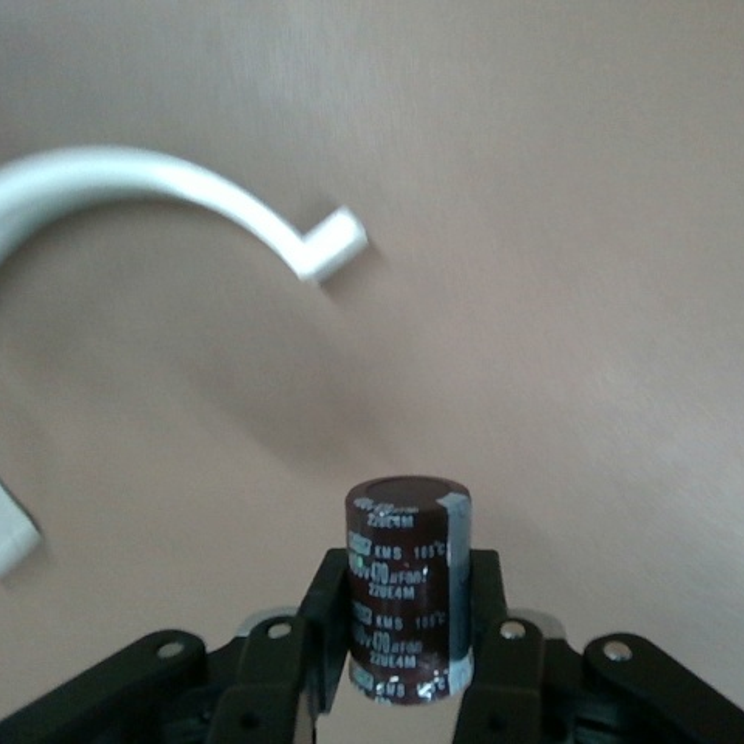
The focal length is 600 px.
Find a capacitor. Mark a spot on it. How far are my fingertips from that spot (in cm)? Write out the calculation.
Where the fingertips would meet: pixel (410, 605), depth ≈ 16.4 cm
Capacitor: pixel (405, 589), depth ≈ 13.0 cm
Ahead = object depth − fingertip depth = 13.0 − 16.4 = -3.4 cm
Right of the fingertips ≈ 0.1 cm
Down from the fingertips ≈ -1.6 cm
Distance = √(ahead² + right² + down²) = √((-3.4)² + 0.1² + (-1.6)²) = 3.8 cm
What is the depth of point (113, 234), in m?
0.216
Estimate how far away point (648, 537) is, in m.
0.236
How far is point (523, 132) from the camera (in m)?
0.212
